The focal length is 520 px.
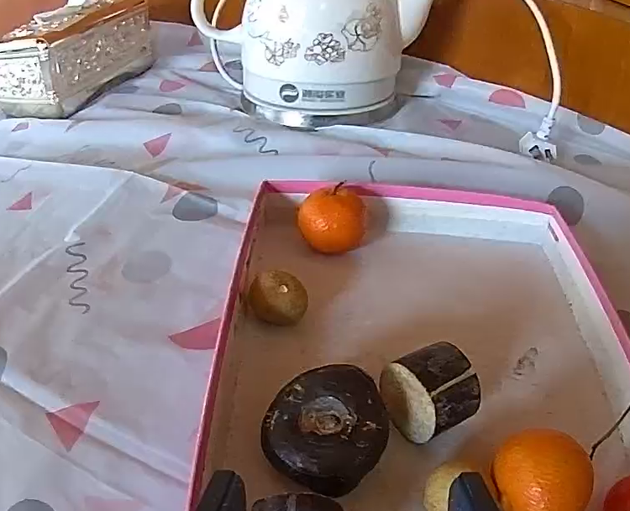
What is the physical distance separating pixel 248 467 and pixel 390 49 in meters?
0.375

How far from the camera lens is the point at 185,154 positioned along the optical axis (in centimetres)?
40.4

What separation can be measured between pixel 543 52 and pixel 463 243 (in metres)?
0.298

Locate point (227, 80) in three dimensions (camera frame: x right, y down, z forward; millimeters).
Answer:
(-96, -193, 539)

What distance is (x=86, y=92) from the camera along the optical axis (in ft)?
1.679

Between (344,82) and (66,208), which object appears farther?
(344,82)

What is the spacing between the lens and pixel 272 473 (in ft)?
0.610

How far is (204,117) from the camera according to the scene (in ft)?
1.514

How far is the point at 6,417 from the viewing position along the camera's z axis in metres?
0.200

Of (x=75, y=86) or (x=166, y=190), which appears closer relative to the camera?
(x=166, y=190)

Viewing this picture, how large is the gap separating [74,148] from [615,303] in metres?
0.445

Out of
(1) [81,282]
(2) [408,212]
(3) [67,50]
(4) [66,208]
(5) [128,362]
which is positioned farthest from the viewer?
(3) [67,50]

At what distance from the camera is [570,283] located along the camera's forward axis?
275 millimetres

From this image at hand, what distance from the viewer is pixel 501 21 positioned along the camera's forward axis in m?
0.475

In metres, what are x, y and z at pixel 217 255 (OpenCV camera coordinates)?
(-0.057, -0.001, 0.301)

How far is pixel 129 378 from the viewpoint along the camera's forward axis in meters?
0.224

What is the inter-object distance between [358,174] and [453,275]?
110 mm

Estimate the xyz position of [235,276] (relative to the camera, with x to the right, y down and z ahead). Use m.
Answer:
(-0.037, 0.009, 0.237)

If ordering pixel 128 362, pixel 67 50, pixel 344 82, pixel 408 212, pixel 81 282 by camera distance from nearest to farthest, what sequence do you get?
pixel 128 362 → pixel 81 282 → pixel 408 212 → pixel 344 82 → pixel 67 50

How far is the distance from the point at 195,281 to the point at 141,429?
0.099m

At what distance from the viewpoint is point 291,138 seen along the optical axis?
40.7cm

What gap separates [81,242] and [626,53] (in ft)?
1.690

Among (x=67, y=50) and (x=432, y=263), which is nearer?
(x=432, y=263)
